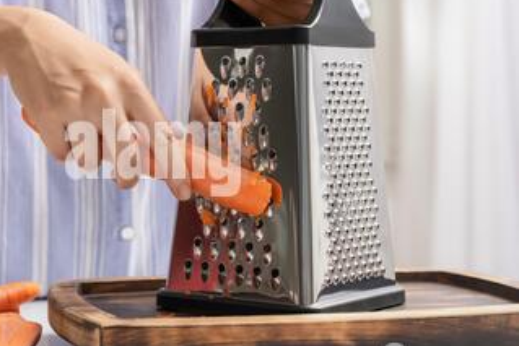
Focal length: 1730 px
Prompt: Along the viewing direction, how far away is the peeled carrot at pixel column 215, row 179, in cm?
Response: I'd estimate 109.5 cm.

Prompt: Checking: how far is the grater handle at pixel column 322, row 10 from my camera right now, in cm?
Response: 110.7 cm or so.

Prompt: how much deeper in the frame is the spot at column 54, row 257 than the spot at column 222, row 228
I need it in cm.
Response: Close to 29.5 cm.

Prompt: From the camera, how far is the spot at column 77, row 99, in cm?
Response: It's roughly 106.0 cm from the lens.

